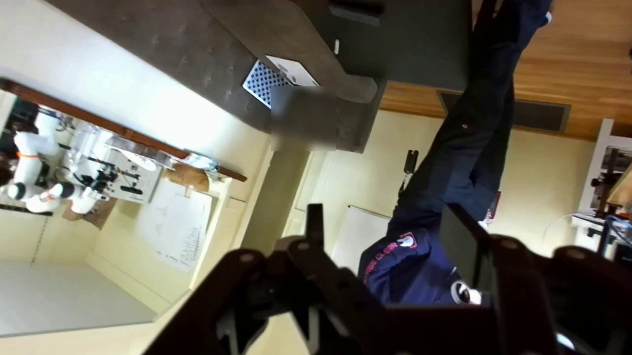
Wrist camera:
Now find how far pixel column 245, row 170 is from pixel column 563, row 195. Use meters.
2.23
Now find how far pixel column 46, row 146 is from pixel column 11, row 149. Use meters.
0.22
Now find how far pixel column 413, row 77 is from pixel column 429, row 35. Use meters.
0.34
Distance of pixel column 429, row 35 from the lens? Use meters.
1.17
